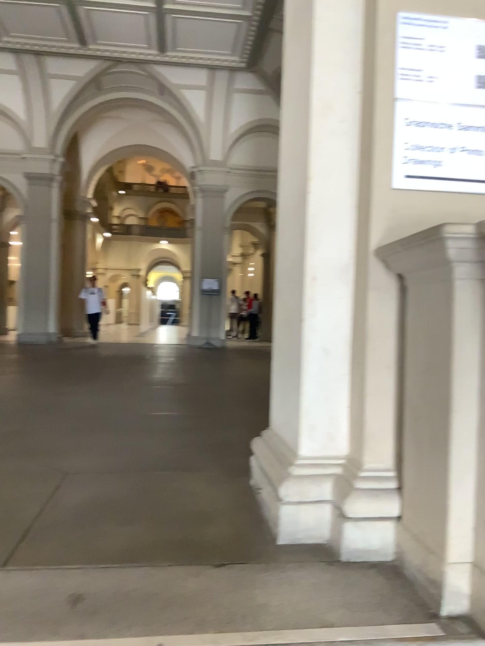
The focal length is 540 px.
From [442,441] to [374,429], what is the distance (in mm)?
360

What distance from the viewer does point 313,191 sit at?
195 centimetres

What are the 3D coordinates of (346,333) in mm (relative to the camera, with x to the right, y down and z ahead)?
(376, 62, 1943)

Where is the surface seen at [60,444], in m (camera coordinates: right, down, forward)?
(-1.04, 0.74, 3.10)

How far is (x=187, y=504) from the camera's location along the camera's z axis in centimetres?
218

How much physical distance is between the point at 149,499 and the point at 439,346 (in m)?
1.33

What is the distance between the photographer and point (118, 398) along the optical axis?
4.68 metres

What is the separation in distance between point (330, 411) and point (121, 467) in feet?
4.07

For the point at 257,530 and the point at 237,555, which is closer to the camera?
the point at 237,555

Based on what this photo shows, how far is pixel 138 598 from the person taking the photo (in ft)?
4.79

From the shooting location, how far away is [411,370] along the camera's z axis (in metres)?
1.57

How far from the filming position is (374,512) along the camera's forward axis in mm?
1744

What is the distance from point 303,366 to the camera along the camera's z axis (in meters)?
1.94

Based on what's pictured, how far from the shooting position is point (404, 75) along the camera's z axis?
1.86 m

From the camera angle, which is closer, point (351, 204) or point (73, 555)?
point (73, 555)

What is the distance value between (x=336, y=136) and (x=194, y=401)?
3.23 m

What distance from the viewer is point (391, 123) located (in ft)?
6.02

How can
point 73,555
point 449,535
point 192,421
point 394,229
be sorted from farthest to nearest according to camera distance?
point 192,421
point 394,229
point 73,555
point 449,535

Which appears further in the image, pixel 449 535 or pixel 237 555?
pixel 237 555

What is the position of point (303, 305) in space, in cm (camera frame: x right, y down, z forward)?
(22, -4, 195)

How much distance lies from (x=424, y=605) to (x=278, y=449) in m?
0.83

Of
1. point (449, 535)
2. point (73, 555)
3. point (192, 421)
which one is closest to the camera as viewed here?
point (449, 535)

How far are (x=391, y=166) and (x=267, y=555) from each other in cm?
136
